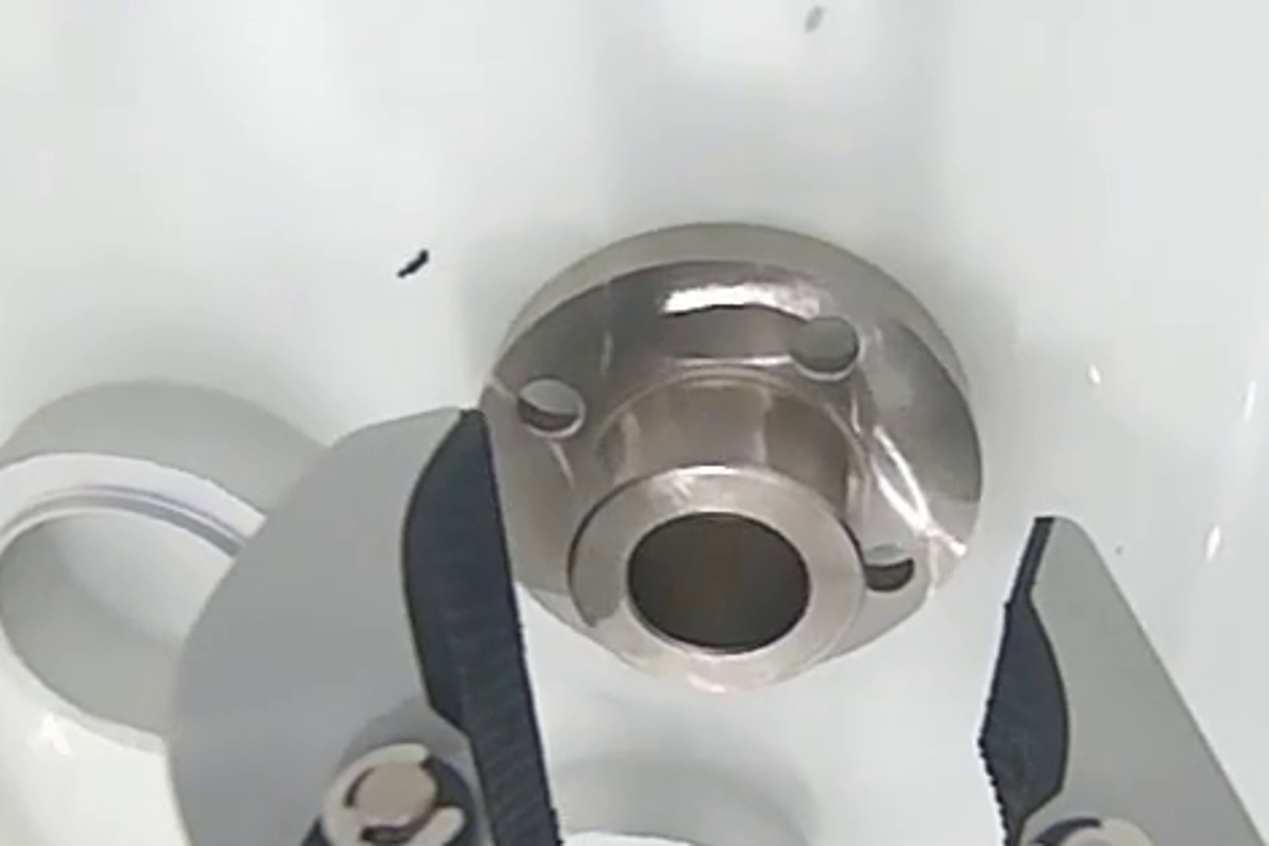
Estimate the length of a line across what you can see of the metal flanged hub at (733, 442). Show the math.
Physical size ≈ 4.7 cm
Edge pixels: (688, 224), (783, 681)
Apparent size = √((783 - 688)² + (681 - 224)²) = 467 px
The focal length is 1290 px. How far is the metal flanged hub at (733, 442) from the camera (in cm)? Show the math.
Depth = focal length · physical size / apparent size = 1290 · 4.7 / 467 = 13.0 cm
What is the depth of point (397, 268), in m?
0.137
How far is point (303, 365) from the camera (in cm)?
14.5
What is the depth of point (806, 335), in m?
0.125
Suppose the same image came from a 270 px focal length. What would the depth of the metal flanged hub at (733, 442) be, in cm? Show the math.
Depth = focal length · physical size / apparent size = 270 · 4.7 / 467 = 2.7 cm
